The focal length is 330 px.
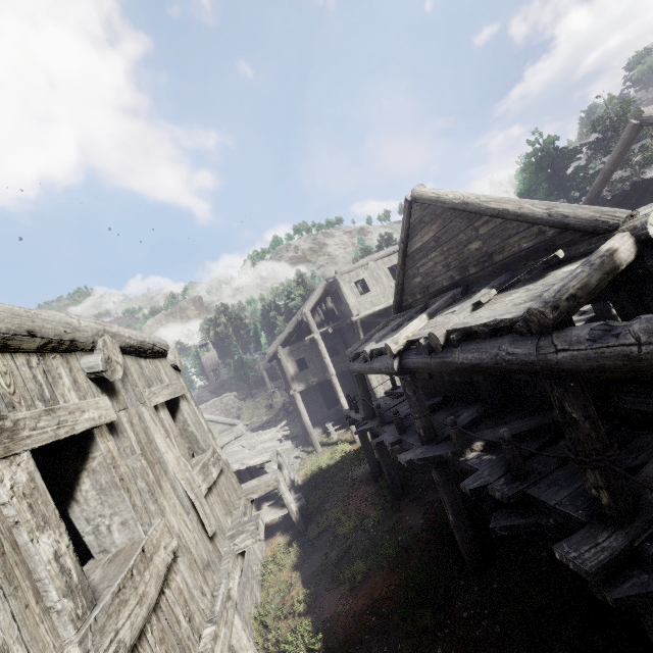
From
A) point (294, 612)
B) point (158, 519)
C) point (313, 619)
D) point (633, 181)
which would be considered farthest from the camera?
point (633, 181)

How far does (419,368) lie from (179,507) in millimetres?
5521

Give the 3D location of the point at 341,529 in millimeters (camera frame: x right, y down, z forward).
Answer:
(583, 7982, 12867)

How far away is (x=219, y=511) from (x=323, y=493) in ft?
44.1

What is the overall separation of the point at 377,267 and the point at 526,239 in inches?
547

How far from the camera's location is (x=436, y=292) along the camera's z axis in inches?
393

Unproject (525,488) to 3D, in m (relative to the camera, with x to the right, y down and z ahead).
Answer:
(3.13, 2.54, 5.13)

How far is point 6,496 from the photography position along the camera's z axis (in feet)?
5.17

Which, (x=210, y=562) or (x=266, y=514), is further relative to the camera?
(x=266, y=514)

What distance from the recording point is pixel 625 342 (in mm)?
3146

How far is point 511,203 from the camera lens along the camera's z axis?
6.41 metres

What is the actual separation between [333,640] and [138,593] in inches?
362

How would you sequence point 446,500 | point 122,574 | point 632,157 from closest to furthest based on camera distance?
point 122,574
point 446,500
point 632,157

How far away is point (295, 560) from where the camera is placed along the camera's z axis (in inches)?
507

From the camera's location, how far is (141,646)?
1.99 metres

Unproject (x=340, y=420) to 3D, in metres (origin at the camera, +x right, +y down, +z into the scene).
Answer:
(1.07, 7.33, 25.36)

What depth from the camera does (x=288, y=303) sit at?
65812 millimetres

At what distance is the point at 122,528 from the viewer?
2.45m

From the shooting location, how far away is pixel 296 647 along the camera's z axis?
8.72 metres

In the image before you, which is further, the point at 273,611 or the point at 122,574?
the point at 273,611

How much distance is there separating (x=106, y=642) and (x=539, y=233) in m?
7.52

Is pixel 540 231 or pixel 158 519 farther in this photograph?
pixel 540 231

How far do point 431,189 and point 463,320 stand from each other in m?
4.24
